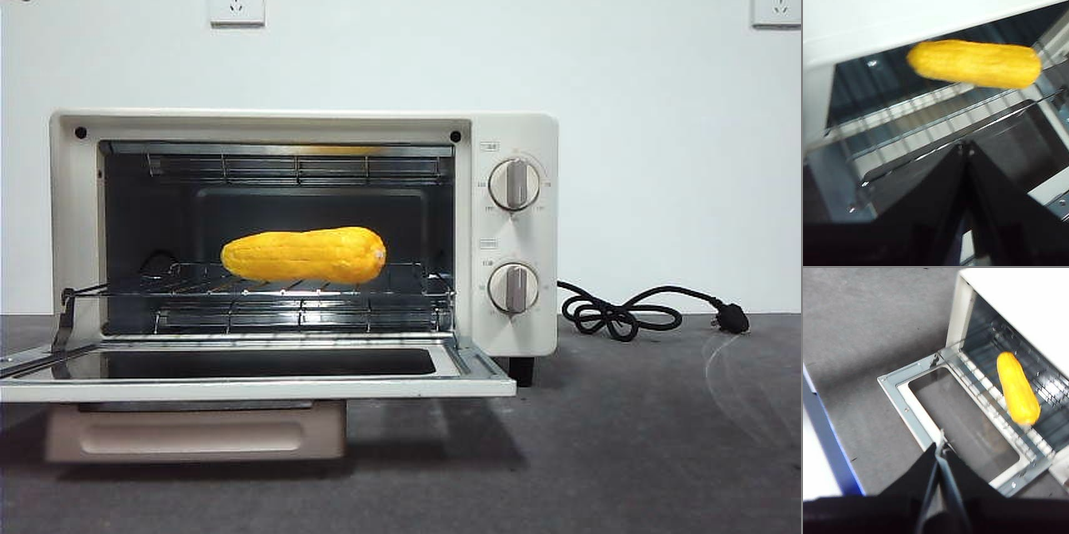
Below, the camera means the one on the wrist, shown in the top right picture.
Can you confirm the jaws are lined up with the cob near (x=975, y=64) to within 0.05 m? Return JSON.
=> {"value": true}
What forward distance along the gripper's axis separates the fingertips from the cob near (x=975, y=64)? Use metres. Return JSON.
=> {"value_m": 0.179}
